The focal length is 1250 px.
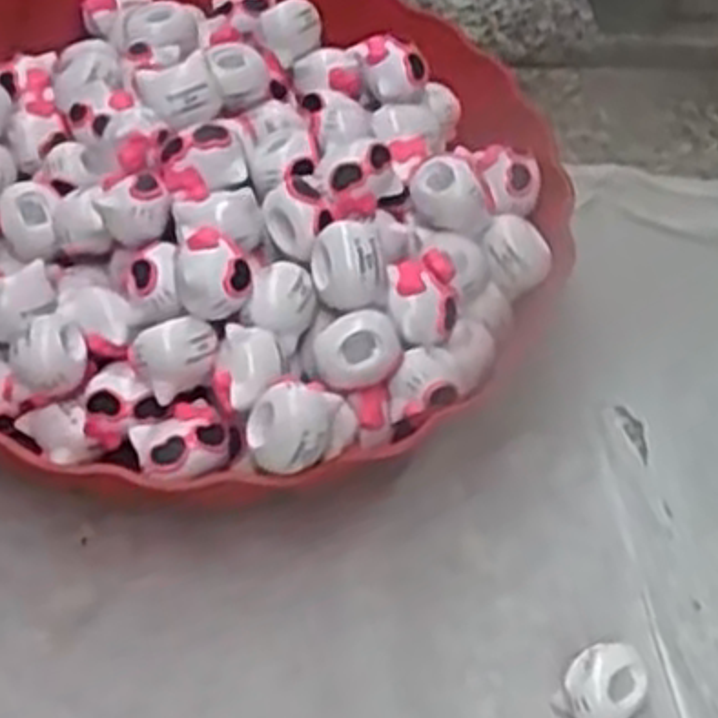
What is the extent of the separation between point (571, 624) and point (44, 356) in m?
0.174

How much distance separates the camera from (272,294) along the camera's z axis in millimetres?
369

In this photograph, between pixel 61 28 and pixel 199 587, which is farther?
pixel 61 28

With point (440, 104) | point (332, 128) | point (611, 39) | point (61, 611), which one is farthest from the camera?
point (611, 39)

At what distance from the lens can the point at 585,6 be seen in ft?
1.859

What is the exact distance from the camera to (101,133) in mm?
413

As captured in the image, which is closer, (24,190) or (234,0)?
(24,190)

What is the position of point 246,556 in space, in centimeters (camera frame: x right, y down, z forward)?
(-3.3, 5.9, 37.1)

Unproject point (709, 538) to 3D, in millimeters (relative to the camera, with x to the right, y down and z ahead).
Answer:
(112, 57, 395)

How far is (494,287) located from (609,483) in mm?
74

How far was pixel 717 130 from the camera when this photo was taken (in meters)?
0.531

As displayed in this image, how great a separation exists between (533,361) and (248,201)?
0.378ft

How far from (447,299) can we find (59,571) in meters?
0.140

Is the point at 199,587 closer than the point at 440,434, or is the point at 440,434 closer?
the point at 199,587

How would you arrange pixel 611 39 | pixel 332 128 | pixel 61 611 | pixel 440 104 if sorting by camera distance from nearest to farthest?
pixel 61 611, pixel 332 128, pixel 440 104, pixel 611 39

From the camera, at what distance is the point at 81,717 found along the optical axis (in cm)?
33.9

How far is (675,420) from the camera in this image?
0.422 meters

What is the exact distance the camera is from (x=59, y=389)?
1.216ft

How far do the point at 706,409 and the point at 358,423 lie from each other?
0.444 feet

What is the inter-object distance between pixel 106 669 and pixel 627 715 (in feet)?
0.476

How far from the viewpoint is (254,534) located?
1.230 feet

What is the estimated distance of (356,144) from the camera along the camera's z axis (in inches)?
15.43

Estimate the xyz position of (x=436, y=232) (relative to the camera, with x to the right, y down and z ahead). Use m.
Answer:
(0.025, -0.041, 0.397)
